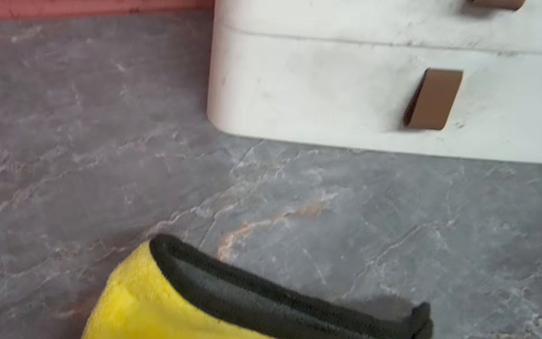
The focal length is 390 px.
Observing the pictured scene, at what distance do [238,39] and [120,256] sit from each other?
0.141 meters

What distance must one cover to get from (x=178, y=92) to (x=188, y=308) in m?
0.198

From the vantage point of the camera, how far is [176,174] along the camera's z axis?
0.257 meters

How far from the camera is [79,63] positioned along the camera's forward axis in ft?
1.050

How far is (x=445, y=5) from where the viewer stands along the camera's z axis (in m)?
0.236

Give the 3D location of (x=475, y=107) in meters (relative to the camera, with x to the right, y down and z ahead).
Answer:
(0.119, -0.036, 0.286)

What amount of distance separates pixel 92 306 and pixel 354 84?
20.0 cm

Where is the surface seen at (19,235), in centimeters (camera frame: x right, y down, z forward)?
(-14.9, 3.7, 20.2)

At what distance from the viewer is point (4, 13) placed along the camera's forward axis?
37.2 cm

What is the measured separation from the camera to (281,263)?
0.757 feet

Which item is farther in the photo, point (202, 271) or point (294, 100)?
point (294, 100)

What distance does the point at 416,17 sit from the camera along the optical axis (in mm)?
240

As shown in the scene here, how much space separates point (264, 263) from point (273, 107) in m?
0.101

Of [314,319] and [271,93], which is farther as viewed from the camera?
[271,93]

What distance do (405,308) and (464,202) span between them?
9.1 centimetres

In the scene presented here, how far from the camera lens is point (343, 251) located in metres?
0.244

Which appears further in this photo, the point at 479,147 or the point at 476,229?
the point at 479,147

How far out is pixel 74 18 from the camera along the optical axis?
1.204 feet

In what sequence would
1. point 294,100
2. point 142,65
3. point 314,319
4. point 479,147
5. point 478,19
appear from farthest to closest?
1. point 142,65
2. point 479,147
3. point 294,100
4. point 478,19
5. point 314,319

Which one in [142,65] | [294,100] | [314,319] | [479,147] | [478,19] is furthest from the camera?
[142,65]

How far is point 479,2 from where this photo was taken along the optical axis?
0.742 feet

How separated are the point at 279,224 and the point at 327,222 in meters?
0.030

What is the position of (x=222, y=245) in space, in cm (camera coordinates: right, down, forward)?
(-3.0, 4.2, 23.0)
